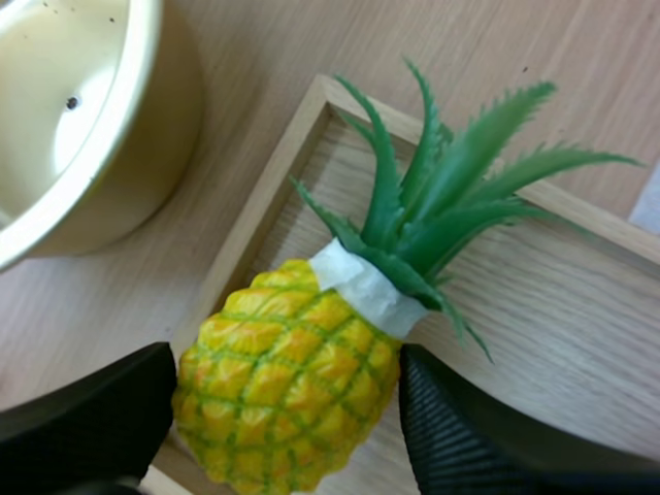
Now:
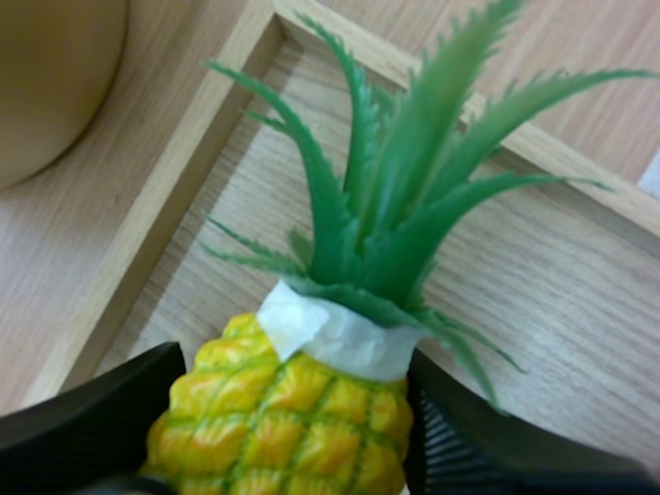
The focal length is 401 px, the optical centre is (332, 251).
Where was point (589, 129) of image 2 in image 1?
[584, 174]
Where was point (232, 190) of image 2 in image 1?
[292, 237]
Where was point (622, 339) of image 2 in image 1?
[631, 348]
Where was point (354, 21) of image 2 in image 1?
[384, 99]
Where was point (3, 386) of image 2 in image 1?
hidden
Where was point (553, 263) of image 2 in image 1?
[564, 285]
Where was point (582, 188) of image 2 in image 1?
[580, 223]
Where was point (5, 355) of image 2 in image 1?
hidden
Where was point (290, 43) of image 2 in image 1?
[336, 121]
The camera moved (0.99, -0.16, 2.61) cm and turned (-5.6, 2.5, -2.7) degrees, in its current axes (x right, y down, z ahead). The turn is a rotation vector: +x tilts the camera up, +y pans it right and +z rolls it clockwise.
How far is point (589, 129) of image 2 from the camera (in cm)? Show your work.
In image 1: (584, 174)
Lens distortion: small
With the camera's turn undone = (584, 174) rotated by (5.6, -2.5, 2.7) degrees = (570, 147)
Parallax in x = 570 - 589 = -19 px
Pixels from centre = 570 - 332 = 238 px
Depth = (focal length · move right - pixels from centre · move ahead) / parallax = (401 · 0.99 - 238 · 2.61) / (-19) = (396.99 - 621.18) / (-19) = -224.19 / (-19) = 11.8 cm
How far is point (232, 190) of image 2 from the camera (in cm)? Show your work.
In image 1: (292, 237)
Lens distortion: small
With the camera's turn undone = (292, 237) rotated by (5.6, -2.5, 2.7) degrees = (275, 195)
Parallax in x = 275 - 232 = 43 px
Pixels from centre = 275 - 332 = -57 px
Depth = (focal length · move right - pixels from centre · move ahead) / parallax = (401 · 0.99 - (-57) · 2.61) / 43 = (396.99 - (-148.77)) / 43 = 545.76 / 43 = 12.7 cm
